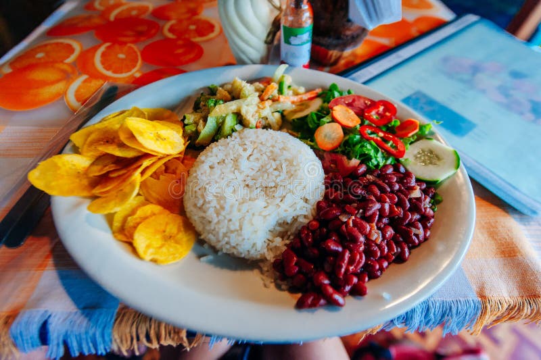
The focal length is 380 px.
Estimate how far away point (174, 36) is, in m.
0.454
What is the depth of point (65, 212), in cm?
24.9
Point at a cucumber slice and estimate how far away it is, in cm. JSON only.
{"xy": [431, 161], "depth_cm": 30.4}
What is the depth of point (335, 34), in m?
0.402
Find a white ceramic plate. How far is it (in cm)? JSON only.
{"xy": [241, 284], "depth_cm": 24.9}
